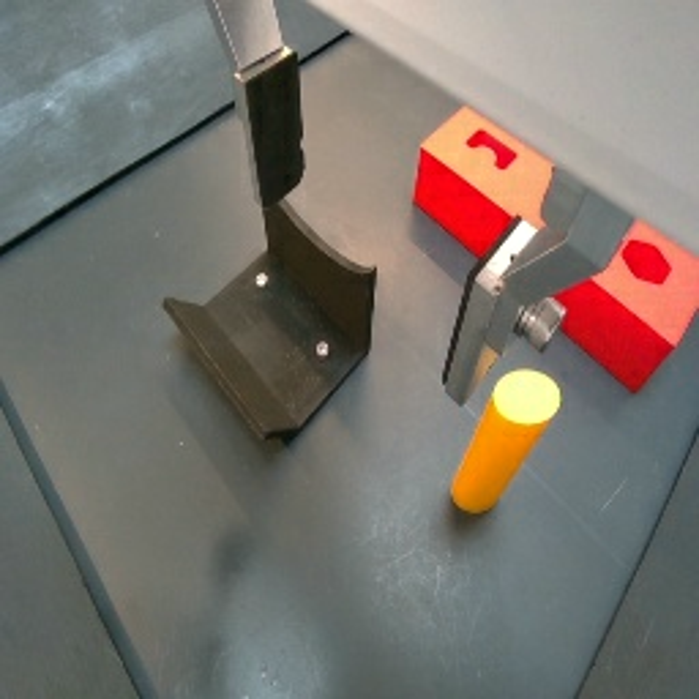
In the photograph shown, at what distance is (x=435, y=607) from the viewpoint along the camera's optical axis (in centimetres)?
26.4

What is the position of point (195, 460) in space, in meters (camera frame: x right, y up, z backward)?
(-0.105, -0.059, -0.304)

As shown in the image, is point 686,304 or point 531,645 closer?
point 531,645

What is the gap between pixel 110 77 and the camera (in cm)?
46.1

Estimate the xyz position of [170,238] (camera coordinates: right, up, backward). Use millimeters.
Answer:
(-159, 77, -395)

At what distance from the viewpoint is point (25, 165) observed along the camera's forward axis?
1.375 feet

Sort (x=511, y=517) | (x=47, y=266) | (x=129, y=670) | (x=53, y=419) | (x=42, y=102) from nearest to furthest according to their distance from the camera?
(x=129, y=670)
(x=511, y=517)
(x=53, y=419)
(x=47, y=266)
(x=42, y=102)

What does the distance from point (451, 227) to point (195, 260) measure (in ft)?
0.777

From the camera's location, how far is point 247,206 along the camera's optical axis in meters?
0.415

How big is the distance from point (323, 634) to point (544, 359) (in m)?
0.232

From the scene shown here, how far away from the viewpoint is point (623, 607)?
0.839ft

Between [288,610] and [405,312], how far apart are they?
19.6cm

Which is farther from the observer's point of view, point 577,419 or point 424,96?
point 424,96

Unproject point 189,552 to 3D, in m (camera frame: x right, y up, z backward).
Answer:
(-0.099, -0.100, -0.276)

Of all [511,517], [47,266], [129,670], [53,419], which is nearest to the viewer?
[129,670]

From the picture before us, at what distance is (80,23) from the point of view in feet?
1.603

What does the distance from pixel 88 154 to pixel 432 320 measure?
367 mm

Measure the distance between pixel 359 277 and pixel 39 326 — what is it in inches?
10.68

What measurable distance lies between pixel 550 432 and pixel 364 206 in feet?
0.742

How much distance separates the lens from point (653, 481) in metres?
0.300

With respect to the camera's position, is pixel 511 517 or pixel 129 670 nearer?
pixel 129 670

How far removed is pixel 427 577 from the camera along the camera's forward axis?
0.892 ft

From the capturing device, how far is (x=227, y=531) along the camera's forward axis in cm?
28.3
